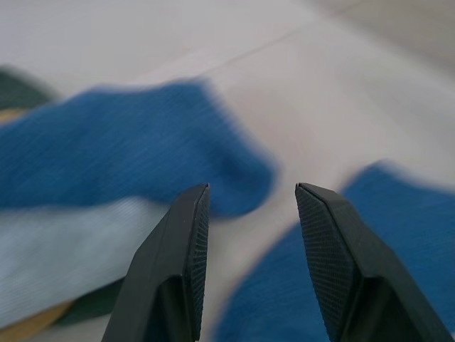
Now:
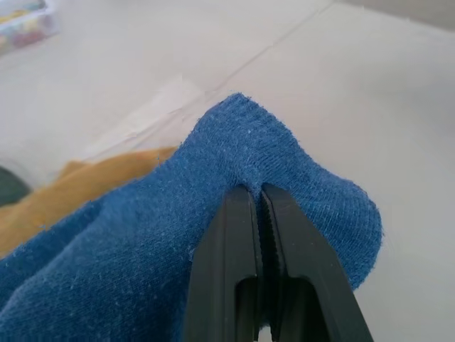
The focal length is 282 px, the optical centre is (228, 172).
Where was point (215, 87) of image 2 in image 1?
[225, 64]
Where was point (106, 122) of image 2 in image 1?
[128, 71]
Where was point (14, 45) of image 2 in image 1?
out of view
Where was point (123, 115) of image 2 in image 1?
[143, 69]
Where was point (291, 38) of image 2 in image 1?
[288, 41]
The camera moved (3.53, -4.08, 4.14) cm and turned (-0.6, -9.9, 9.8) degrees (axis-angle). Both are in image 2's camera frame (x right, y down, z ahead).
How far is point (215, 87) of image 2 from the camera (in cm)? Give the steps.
Same point in image 1: (225, 64)
Lens distortion: small
With the camera's turn undone = (225, 64) rotated by (0.6, 9.9, -9.8) degrees = (255, 58)
Shift in x = 255 - 215 = 40 px
Pixels from centre = 255 - 228 = 27 px
Depth = (focal length * move right - pixels from centre * move ahead) / shift = (282 * 3.53 - 27 * 4.14) / 40 = (995.46 - 111.78) / 40 = 883.68 / 40 = 22.1 cm
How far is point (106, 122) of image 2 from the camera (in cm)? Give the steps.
Same point in image 1: (128, 71)
Lens distortion: small
With the camera's turn undone = (128, 71) rotated by (0.6, 9.9, -9.8) degrees = (165, 86)
Shift in x = 165 - 106 = 59 px
Pixels from centre = 165 - 228 = -63 px
Depth = (focal length * move right - pixels from centre * move ahead) / shift = (282 * 3.53 - (-63) * 4.14) / 59 = (995.46 - (-260.82)) / 59 = 1256.28 / 59 = 21.3 cm
